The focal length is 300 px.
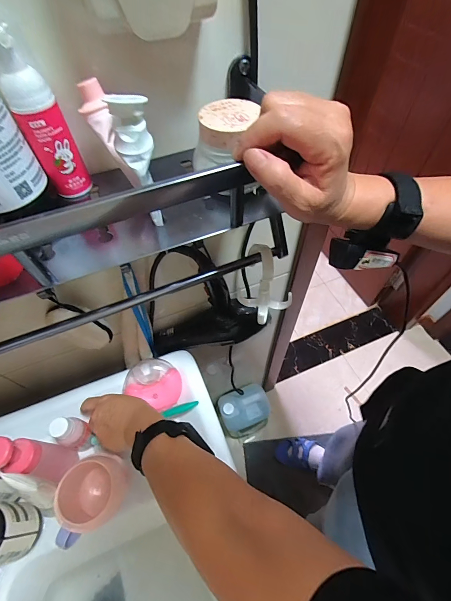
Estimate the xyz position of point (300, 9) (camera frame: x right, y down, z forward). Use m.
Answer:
(0.078, -0.304, 0.317)

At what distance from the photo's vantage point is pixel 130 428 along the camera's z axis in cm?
42.0

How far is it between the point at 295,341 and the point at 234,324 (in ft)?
3.20

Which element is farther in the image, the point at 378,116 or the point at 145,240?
the point at 378,116

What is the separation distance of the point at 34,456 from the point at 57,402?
0.14m

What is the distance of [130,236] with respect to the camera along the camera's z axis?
10.65 inches

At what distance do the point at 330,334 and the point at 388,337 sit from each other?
0.28 meters

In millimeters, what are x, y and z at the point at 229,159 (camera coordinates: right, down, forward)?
(3, -123, 265)

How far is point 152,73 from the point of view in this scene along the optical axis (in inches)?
11.01

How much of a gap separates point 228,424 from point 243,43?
108.0 cm

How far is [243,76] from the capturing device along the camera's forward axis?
11.98 inches

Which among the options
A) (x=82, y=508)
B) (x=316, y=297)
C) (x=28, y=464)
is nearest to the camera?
(x=28, y=464)

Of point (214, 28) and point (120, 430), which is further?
point (120, 430)

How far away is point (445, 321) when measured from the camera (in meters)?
1.46

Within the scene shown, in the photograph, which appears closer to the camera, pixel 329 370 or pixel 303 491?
pixel 303 491

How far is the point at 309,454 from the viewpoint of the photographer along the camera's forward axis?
1.19 m

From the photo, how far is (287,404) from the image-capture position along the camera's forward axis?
1.35m

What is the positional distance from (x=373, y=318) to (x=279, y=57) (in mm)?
1443

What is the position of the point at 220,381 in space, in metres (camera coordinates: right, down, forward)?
(-0.018, 0.303, 1.134)

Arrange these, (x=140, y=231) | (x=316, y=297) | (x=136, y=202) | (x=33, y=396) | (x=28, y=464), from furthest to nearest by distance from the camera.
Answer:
(x=316, y=297) > (x=33, y=396) > (x=28, y=464) > (x=140, y=231) > (x=136, y=202)

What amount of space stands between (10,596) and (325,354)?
1311mm

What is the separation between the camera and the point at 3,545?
39.9cm

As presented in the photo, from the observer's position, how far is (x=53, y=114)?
25.3 centimetres
